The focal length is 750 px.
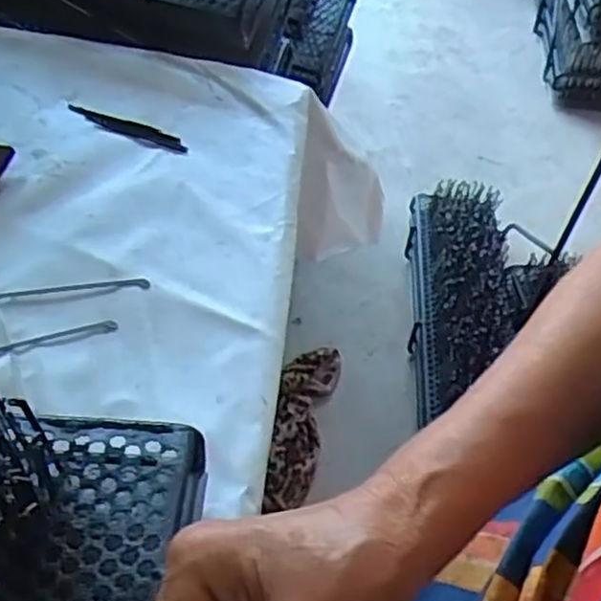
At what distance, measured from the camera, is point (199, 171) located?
0.65m

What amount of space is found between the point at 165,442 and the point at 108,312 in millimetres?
189

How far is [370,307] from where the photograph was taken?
1284mm

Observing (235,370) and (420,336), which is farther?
(420,336)

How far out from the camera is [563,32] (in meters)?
1.75

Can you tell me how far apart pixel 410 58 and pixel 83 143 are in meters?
1.35

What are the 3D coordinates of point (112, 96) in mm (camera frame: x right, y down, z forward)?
(-175, -190, 705)

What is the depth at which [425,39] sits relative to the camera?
1922mm

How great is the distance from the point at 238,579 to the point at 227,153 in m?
0.48

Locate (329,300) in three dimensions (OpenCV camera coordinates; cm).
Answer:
(5.0, 0.1, 127.9)

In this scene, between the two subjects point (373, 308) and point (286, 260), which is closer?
point (286, 260)

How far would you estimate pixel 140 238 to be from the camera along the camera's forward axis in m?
0.59

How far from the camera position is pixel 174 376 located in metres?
0.51

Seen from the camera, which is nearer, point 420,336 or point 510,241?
point 420,336

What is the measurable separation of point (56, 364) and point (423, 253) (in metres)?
0.88

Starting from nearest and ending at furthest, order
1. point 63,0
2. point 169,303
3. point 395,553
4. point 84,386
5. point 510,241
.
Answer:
1. point 395,553
2. point 84,386
3. point 169,303
4. point 63,0
5. point 510,241

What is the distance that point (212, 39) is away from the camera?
2.534 feet

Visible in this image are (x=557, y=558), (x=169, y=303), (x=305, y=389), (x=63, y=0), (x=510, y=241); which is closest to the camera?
(x=557, y=558)

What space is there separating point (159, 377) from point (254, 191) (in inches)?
7.97

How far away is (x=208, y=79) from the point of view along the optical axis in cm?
74.4

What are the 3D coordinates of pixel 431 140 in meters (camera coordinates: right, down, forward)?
(0.276, -0.339, 1.592)

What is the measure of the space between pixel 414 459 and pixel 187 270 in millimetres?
327

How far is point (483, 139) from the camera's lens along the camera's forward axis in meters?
1.63
